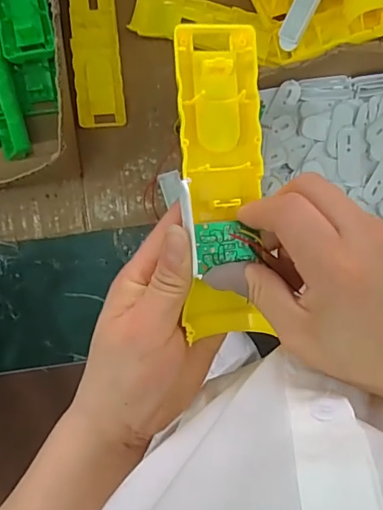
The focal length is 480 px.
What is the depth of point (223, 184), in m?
0.244
